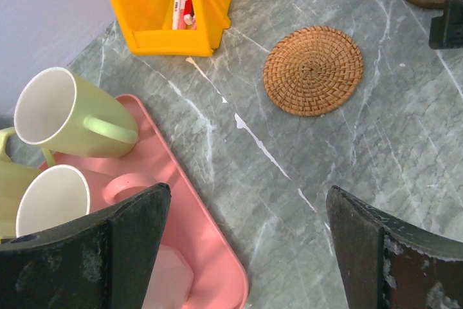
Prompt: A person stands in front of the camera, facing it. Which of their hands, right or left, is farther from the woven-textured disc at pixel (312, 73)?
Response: right

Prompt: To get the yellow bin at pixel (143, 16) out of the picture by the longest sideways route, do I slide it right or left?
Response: right

